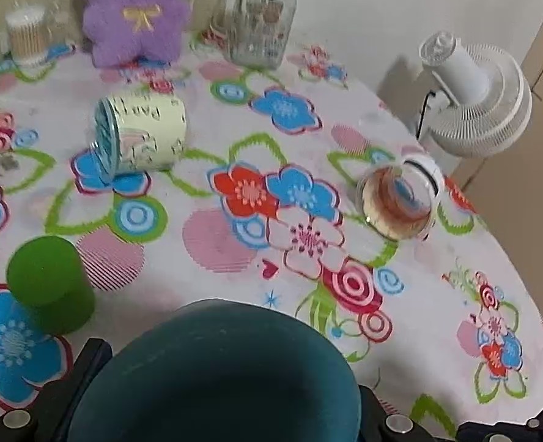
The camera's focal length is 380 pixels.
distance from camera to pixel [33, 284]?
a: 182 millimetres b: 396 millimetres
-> a
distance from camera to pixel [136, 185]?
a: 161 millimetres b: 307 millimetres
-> b
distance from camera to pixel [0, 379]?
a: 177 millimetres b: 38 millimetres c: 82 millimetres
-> a
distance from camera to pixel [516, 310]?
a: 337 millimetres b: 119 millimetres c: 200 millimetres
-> a
